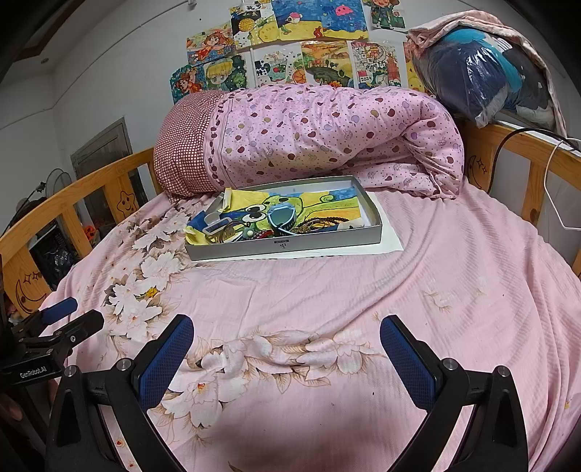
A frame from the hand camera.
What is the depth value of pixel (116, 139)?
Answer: 117.1 cm
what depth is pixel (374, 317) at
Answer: 23.2 cm
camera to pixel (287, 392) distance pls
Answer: 18.0 cm
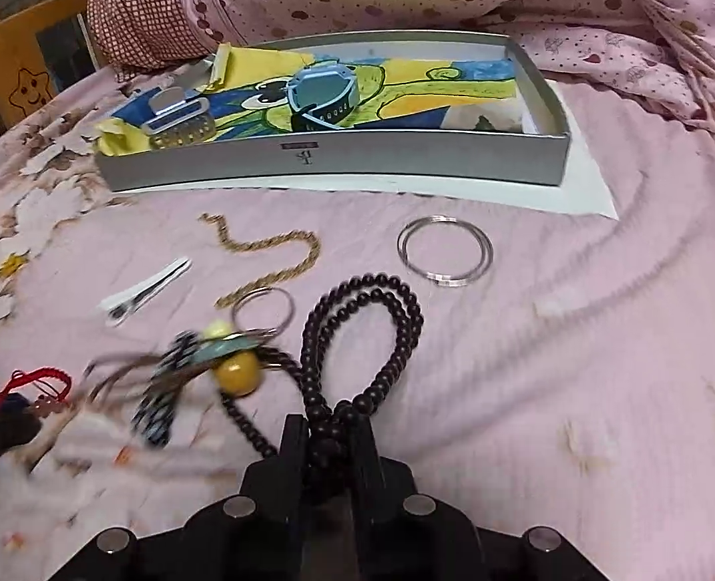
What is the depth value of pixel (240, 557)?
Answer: 6.6 cm
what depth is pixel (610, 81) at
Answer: 33.2 cm
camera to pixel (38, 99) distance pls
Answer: 48.8 cm
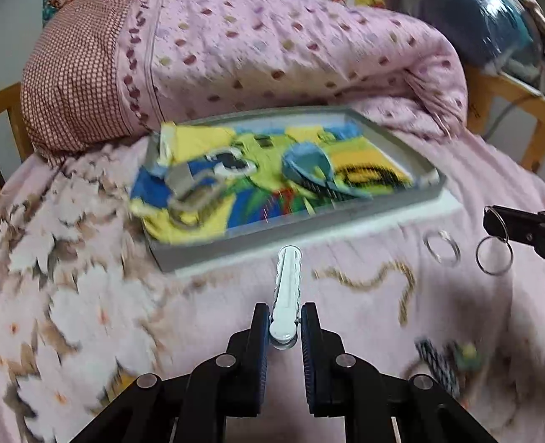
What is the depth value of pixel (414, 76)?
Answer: 41.7 cm
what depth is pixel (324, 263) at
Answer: 21.7 cm
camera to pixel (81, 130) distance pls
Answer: 35.3 cm
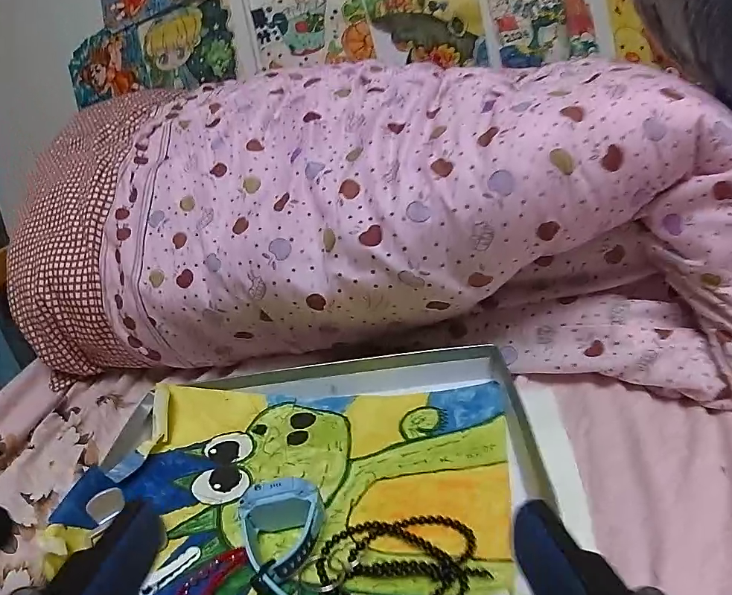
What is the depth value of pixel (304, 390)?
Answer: 42.5 cm
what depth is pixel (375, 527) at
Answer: 27.6 cm
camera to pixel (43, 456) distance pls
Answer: 40.8 cm
